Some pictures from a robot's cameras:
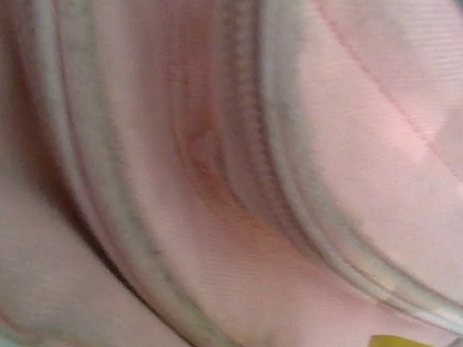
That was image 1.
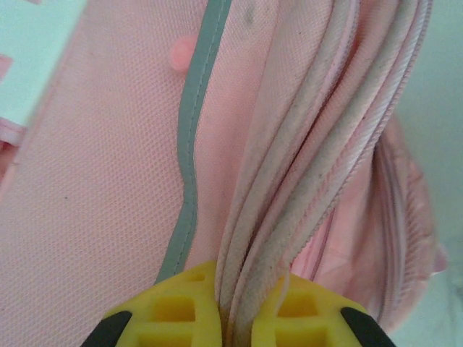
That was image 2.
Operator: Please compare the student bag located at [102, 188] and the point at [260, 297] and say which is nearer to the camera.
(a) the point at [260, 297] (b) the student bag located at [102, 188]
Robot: (a)
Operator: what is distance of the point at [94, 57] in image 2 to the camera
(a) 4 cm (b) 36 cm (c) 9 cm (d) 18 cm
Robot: (d)
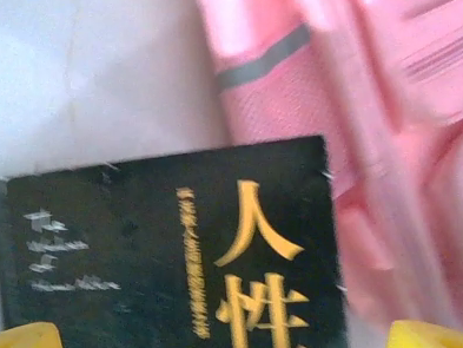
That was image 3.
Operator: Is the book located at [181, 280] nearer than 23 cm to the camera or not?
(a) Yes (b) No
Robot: (a)
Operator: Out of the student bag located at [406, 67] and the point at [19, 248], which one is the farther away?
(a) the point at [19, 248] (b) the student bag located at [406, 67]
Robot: (b)
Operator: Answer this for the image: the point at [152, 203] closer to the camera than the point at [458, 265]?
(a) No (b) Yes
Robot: (b)
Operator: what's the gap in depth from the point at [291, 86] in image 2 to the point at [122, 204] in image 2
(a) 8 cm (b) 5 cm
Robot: (a)
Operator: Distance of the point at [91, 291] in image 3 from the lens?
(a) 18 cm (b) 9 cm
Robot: (a)
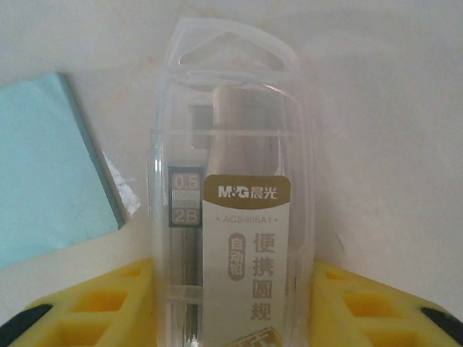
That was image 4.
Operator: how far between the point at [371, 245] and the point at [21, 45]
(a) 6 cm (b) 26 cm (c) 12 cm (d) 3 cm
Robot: (c)
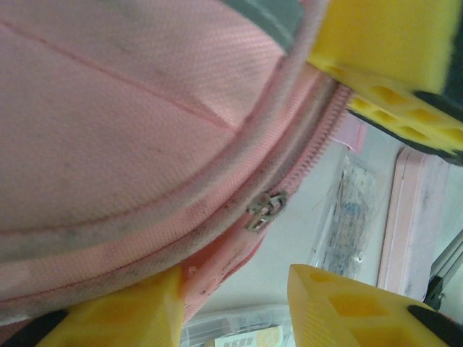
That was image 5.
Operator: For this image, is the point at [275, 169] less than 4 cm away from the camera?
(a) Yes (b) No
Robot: (b)
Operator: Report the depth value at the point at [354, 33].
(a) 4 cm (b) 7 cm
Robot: (b)
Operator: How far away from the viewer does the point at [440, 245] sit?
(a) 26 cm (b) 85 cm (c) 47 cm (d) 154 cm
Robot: (c)
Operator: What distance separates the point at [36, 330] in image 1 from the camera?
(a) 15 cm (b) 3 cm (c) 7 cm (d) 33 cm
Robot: (c)
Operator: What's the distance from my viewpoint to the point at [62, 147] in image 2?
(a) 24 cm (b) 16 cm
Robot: (b)
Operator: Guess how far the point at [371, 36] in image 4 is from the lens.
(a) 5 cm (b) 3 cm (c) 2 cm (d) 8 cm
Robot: (d)
